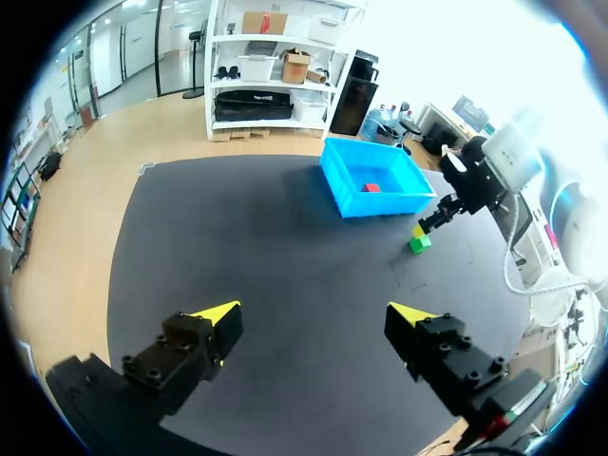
For pixel x=331, y=287 versus pixel x=241, y=113, the deeper object is pixel x=241, y=113.
Relative to the camera, pixel x=195, y=181 sits at a depth of 340 mm.
Pixel x=221, y=238 lies at roughly 293 mm from the camera.
In camera coordinates, pixel x=304, y=300 has a depth of 272 mm.
The direct distance between pixel x=241, y=113 and pixel x=331, y=287 works out to 1716 mm.
The distance from the camera to pixel x=360, y=324 is 269 mm.
Looking through the camera, pixel x=278, y=113 is about 1556 mm away.
A string stretched from pixel x=278, y=113 to pixel x=304, y=300 would measure 1759 mm.
